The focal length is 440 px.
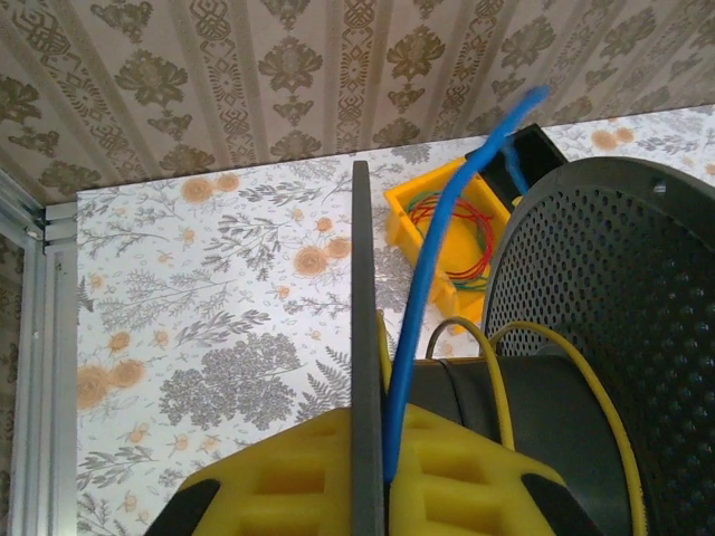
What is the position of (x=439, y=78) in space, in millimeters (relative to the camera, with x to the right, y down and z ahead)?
(96, -234, 534)

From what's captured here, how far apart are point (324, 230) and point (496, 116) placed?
0.30 metres

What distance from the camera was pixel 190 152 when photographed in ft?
1.80

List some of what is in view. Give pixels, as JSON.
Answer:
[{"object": "blue cable", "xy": [430, 262]}, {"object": "yellow cable", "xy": [504, 402]}]

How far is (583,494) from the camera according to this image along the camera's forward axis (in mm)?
101

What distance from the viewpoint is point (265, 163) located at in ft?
1.98

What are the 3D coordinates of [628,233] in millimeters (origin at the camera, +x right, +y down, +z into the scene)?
(66, -9, 107)

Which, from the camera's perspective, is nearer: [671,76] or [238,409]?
[238,409]

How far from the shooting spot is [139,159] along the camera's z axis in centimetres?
53.7

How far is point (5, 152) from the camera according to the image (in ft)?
1.56

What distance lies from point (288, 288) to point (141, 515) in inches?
10.87

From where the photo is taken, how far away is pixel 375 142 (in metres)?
0.62

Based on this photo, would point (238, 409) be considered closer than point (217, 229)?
Yes

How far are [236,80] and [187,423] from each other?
14.62 inches

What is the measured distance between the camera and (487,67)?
1.756ft

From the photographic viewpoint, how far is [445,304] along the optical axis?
1.631 ft

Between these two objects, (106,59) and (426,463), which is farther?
(106,59)

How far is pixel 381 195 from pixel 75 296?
15.74 inches
